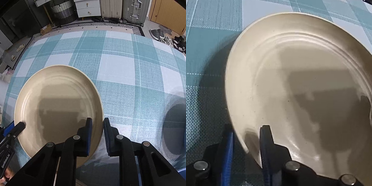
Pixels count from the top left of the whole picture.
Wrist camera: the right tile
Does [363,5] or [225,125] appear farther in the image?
[363,5]

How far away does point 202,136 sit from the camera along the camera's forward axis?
5.13 inches

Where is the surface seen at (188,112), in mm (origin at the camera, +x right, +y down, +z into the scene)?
(-72, 16, 135)

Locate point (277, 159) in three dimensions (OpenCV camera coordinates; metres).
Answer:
(0.000, 0.033, 0.086)

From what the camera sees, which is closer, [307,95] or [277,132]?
[277,132]

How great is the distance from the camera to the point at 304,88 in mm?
179

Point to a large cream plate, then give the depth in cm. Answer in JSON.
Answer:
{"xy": [311, 100], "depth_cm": 17.6}

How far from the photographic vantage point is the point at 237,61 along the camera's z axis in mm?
146

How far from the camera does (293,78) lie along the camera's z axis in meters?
0.179

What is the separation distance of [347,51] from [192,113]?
0.188m

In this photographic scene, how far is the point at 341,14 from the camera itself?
11.64 inches

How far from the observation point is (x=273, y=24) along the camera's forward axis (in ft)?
0.584

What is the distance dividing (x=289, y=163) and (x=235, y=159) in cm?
6.7

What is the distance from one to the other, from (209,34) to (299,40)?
0.099 metres

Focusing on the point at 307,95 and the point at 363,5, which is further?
the point at 363,5

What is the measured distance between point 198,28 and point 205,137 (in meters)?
0.119

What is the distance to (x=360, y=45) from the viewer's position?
21.0cm

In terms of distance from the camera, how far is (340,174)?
0.148m
